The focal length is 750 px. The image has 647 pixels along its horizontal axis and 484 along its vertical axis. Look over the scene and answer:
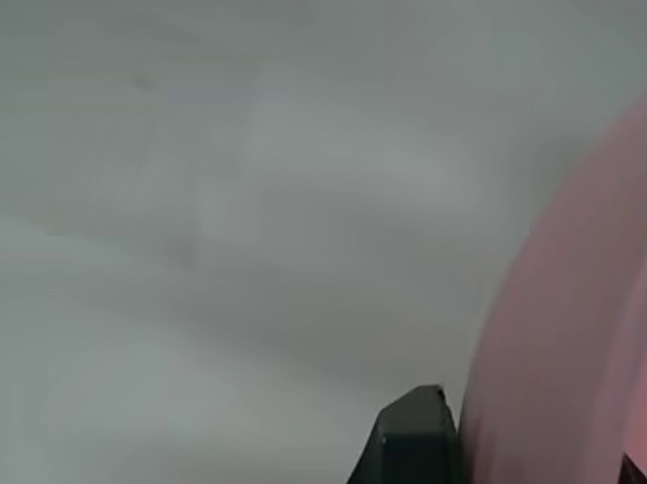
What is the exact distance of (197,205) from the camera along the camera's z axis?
214 mm

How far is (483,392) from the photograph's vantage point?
81 millimetres

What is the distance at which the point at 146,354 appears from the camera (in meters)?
0.20

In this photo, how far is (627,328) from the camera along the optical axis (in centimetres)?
5.4

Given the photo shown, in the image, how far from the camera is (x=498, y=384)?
7.5 cm

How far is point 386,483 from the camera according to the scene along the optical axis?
0.07m

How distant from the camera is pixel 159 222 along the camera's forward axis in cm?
21.0
